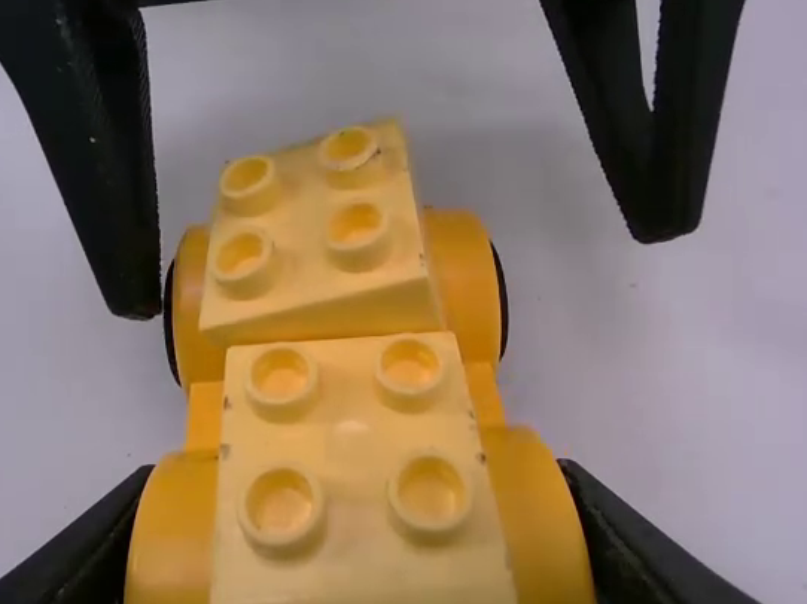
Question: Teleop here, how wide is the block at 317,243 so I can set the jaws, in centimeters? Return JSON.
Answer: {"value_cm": 3.3}

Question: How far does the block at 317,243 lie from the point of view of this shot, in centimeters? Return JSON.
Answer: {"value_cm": 8.9}

